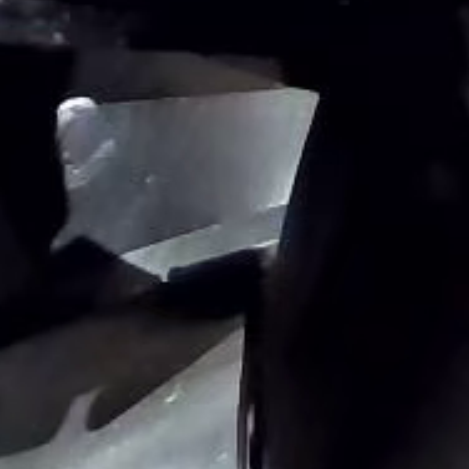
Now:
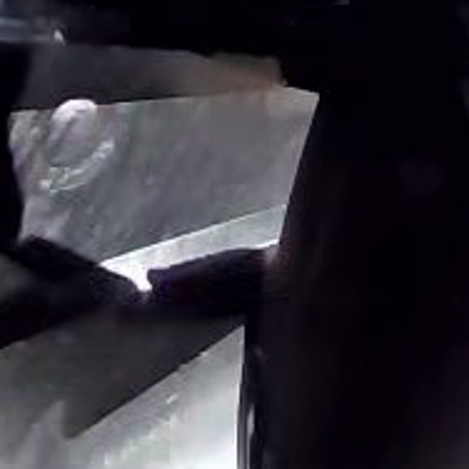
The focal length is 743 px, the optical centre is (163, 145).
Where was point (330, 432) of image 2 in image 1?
on the gripper
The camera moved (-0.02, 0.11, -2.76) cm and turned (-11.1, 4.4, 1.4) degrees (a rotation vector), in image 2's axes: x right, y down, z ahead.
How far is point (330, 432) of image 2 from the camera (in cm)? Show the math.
Same point in image 1: it moves with the camera, so can't triangulate
Estimated depth ≈ 7.3 cm
